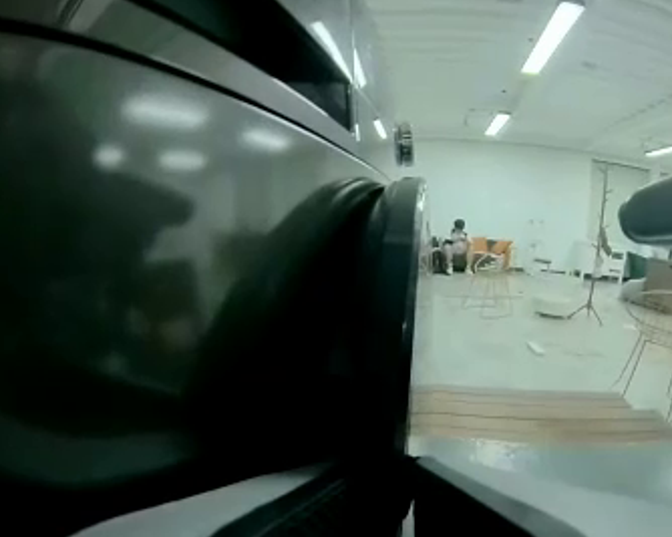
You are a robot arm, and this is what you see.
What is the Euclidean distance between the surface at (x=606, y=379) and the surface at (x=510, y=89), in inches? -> roughly 152.1 in
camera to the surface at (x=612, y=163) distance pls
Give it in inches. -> roughly 179.8 in
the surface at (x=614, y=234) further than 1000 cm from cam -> no
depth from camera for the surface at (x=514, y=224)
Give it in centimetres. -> roughly 517.1 cm
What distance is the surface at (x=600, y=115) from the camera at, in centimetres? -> roughly 347.7 cm
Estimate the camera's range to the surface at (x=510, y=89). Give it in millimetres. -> roughly 3534 mm
